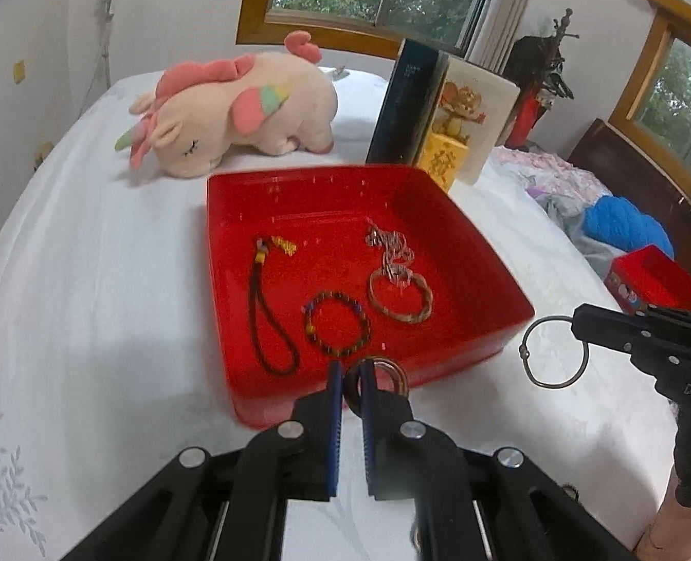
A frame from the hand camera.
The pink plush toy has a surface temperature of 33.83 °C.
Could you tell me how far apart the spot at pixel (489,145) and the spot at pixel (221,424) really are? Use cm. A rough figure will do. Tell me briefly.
About 53 centimeters, straight-line.

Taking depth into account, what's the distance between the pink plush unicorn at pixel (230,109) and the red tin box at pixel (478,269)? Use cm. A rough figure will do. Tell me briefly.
33 centimeters or so.

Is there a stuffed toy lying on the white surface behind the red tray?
Yes, there is.

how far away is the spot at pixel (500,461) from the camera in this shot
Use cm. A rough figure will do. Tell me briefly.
The camera is 6 centimeters from the spot at pixel (500,461).

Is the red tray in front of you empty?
No, it holds jewelry.

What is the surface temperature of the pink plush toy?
The pink plush toy's surface temperature is 33.83 °C.

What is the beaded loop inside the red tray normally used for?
Wearing around the wrist.

